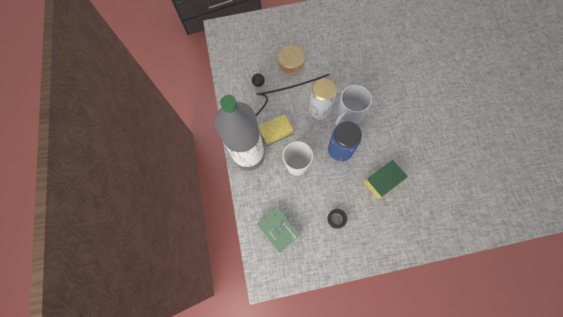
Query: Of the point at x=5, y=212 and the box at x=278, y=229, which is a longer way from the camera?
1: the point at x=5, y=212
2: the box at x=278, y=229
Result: 1
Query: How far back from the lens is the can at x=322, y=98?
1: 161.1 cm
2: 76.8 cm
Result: 2
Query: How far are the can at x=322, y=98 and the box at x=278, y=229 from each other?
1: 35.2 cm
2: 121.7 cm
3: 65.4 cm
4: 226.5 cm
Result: 1
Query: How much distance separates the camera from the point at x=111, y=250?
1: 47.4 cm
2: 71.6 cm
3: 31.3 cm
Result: 2
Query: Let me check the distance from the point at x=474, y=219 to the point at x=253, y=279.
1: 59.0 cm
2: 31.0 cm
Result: 1
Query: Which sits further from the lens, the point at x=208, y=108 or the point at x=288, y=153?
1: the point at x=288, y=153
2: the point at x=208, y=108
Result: 2
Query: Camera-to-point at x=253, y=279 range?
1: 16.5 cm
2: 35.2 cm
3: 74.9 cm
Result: 3
